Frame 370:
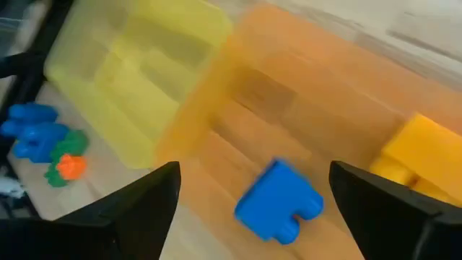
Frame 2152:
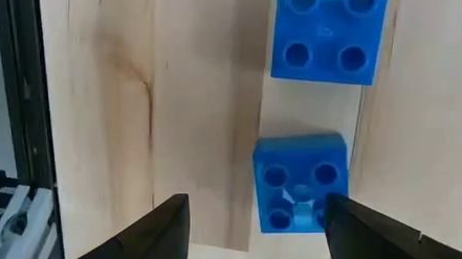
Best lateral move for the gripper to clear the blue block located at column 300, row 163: left.
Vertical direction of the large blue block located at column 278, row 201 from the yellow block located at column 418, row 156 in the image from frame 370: down
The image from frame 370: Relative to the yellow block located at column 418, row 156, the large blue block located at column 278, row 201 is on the left in the image.
